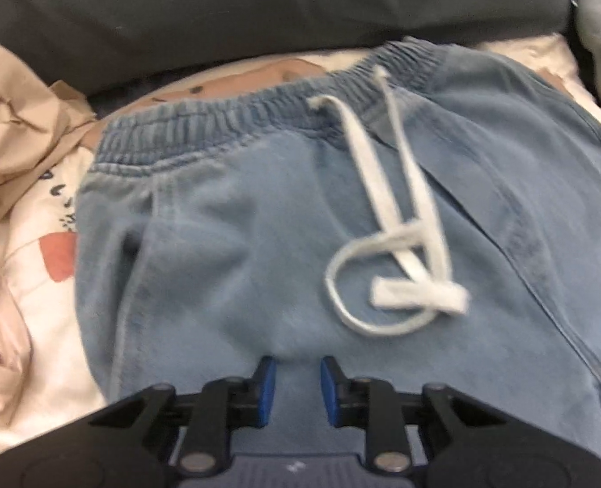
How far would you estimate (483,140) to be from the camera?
0.21 meters

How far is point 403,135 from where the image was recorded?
0.20m

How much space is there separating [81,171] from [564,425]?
1.166 feet

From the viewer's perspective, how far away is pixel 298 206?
0.16 meters

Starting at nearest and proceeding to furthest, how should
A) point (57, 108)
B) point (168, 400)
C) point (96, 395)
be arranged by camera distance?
point (168, 400)
point (96, 395)
point (57, 108)

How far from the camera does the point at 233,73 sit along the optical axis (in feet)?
0.83

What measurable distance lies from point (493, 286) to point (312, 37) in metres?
0.25

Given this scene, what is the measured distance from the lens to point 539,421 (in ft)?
0.45

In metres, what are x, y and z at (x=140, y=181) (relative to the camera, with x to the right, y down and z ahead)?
(-0.086, -0.036, 0.163)

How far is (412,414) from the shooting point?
0.09 meters

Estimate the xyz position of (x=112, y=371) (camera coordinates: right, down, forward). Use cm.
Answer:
(-8.2, 5.2, 11.8)

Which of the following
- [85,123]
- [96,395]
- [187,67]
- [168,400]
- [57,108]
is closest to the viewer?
[168,400]

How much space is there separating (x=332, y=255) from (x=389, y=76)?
0.16 m

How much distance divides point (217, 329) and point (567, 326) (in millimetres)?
215

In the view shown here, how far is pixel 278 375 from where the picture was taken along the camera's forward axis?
0.454 feet

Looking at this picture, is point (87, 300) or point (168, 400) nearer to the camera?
point (168, 400)

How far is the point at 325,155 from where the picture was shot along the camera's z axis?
19.0cm

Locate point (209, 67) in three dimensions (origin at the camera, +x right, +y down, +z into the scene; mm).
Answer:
(-79, -160, 256)

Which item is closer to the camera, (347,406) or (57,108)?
(347,406)

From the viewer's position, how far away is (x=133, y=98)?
0.791 feet

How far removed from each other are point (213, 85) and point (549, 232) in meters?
0.28

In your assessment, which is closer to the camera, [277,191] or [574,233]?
[277,191]

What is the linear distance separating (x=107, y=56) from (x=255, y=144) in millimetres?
155
